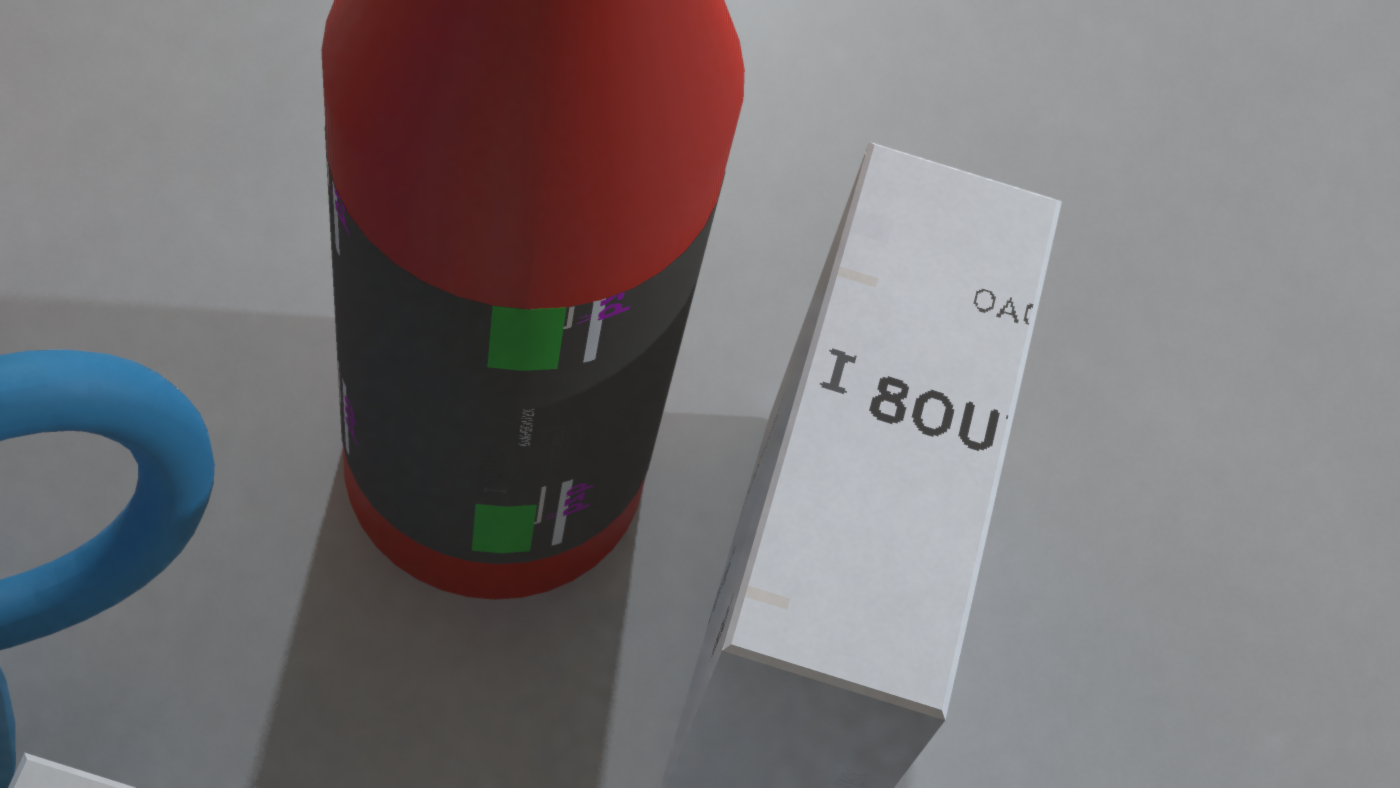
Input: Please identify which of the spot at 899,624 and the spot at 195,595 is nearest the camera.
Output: spot at 899,624
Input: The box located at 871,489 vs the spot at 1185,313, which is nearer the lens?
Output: box located at 871,489
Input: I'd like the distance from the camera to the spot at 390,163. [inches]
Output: 8.8
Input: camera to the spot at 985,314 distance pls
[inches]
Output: 10.2
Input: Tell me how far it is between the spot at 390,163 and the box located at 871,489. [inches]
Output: 2.8
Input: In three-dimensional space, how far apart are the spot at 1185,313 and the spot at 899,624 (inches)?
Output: 5.9
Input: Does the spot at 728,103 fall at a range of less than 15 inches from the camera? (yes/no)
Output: yes
